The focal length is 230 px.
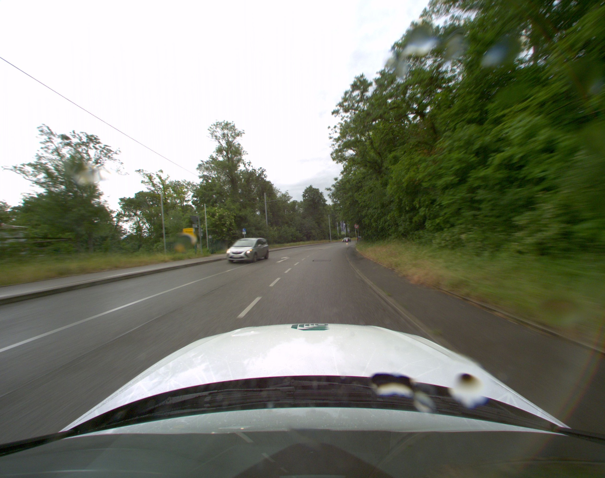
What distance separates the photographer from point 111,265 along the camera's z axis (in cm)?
1195

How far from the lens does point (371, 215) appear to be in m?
18.8

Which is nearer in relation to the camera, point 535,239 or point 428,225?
point 535,239

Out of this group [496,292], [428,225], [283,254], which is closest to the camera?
[496,292]

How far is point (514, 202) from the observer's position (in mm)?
5873

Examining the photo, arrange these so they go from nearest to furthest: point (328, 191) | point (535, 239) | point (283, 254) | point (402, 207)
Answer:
point (535, 239), point (402, 207), point (283, 254), point (328, 191)

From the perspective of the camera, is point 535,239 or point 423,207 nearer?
point 535,239

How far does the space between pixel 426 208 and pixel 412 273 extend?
4.02 meters

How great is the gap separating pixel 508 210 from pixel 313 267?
8.27 metres

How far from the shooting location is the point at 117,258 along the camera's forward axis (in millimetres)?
15131

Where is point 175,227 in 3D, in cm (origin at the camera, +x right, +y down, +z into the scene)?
(-1958, -145, 3380)

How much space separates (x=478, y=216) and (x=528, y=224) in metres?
1.48

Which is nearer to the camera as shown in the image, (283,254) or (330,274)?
(330,274)

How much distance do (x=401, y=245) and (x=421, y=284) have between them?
223 inches

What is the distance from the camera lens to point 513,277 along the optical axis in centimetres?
416

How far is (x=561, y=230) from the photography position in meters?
4.15

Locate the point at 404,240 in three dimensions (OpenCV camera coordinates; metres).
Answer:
(5.44, 0.13, 12.60)

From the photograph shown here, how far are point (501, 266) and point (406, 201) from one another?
745 cm

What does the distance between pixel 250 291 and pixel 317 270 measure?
4.73m

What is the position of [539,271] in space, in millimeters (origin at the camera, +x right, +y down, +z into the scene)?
(4283, 608, 4163)

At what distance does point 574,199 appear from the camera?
3.91 m

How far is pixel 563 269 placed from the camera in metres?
3.81

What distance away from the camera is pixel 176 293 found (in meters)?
6.47
